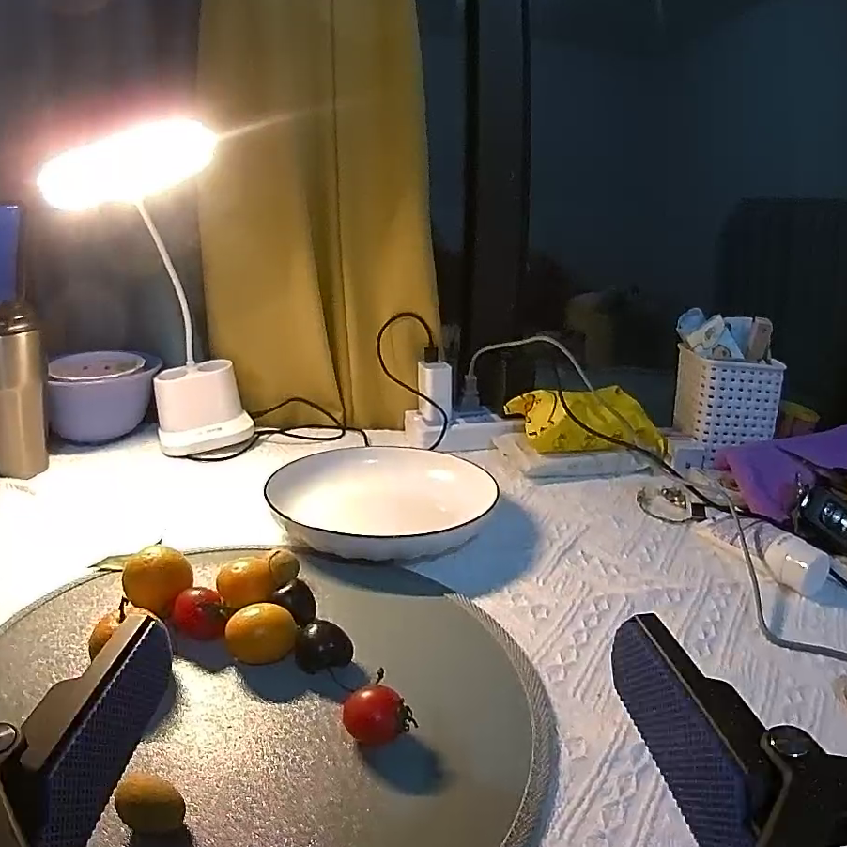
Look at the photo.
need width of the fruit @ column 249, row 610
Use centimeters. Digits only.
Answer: 3.8
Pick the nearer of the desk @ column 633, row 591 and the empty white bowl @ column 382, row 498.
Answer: desk
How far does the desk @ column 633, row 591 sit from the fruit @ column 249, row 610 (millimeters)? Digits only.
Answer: 239
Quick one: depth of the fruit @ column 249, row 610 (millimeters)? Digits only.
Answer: 285
